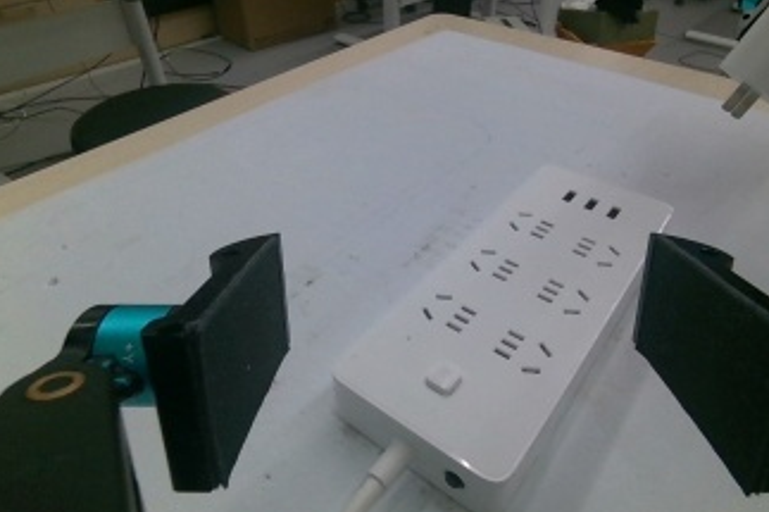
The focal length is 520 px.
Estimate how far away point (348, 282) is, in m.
0.303
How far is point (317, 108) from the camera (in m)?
0.491
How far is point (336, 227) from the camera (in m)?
0.346
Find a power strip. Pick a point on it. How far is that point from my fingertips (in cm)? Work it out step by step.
Where the fingertips would meet: pixel (464, 291), depth ≈ 11.2 cm
Power strip: pixel (460, 375), depth ≈ 21.3 cm
Forward = object depth - fingertip depth = 21.3 - 11.2 = 10.1 cm
Right of the fingertips ≈ 0.8 cm
Down from the fingertips ≈ 4.1 cm
Straight-line distance = √(forward² + right² + down²) = √(10.1² + 0.8² + 4.1²) = 10.9 cm
